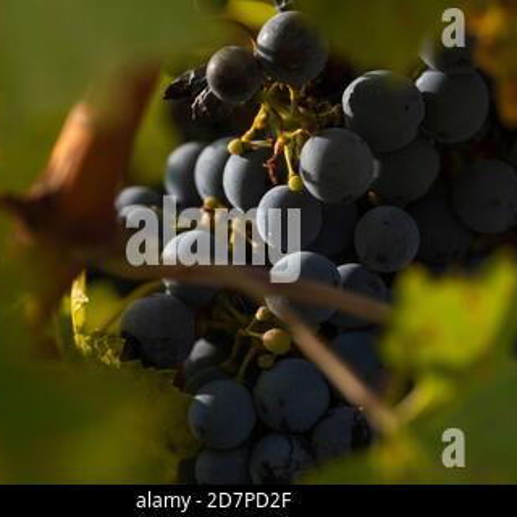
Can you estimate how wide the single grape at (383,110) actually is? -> about 1.3 centimetres
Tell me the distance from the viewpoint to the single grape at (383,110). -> about 25.7 centimetres
